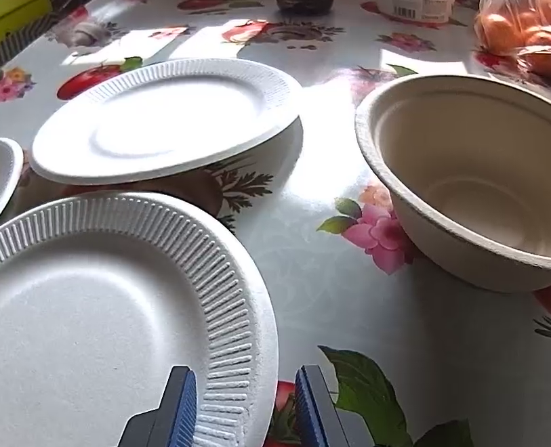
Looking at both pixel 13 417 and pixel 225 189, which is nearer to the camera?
pixel 13 417

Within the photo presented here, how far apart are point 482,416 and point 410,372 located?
0.032 meters

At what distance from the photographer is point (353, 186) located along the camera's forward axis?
206 mm

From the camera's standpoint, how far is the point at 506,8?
0.321 meters

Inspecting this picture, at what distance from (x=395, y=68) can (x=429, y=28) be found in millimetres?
143

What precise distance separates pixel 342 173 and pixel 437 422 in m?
0.131

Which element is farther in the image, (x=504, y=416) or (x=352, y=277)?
(x=352, y=277)

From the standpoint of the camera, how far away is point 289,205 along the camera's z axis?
19.8cm

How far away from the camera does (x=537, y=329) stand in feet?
0.464

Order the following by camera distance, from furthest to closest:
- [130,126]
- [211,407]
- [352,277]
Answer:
[130,126], [352,277], [211,407]

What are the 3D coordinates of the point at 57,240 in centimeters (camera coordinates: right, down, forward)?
(-9.9, 0.6, 17.3)

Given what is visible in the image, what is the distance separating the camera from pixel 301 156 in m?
0.226

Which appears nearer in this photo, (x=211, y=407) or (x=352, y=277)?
(x=211, y=407)

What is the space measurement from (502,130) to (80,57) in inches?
16.28

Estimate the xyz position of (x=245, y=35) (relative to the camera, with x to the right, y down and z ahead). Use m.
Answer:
(-0.026, -0.187, 0.383)

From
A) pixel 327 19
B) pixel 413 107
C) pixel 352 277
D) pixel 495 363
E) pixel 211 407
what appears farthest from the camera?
pixel 327 19

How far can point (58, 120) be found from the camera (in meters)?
0.258

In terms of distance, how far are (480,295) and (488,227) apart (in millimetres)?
41

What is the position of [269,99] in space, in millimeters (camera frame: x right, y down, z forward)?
(-3, -79, 257)

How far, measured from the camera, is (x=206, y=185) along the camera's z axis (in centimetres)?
21.3

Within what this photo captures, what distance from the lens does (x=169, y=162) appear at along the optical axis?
0.191 meters

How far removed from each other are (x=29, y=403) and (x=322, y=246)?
13.5cm

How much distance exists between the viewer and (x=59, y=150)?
22.8cm
